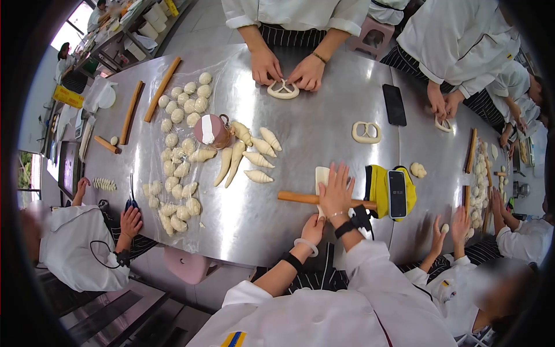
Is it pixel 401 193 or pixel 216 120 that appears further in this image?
pixel 401 193

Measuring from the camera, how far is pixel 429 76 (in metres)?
0.420

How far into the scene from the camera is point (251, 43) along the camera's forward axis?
43.1 cm

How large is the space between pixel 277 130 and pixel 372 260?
440 millimetres

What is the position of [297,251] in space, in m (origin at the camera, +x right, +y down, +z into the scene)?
(0.022, 0.187, 0.396)

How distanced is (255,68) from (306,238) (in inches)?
20.00

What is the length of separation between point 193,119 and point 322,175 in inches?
17.38

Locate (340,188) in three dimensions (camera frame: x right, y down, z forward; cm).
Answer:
(14.4, 4.0, 47.7)

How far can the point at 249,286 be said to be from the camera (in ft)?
0.956

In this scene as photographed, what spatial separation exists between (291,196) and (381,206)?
28.4 centimetres

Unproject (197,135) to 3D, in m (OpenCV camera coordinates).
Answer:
(-0.237, -0.100, 0.411)

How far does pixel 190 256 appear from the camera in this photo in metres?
0.767

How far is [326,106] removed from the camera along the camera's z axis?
0.525 m

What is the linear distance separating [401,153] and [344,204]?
0.307m

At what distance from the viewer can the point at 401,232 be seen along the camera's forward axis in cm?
51.6

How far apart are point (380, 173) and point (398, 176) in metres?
0.073

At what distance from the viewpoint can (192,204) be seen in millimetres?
468

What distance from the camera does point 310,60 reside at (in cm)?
46.3

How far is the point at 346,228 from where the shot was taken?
41.3 centimetres

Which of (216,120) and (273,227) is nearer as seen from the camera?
(216,120)

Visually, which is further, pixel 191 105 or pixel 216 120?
pixel 191 105
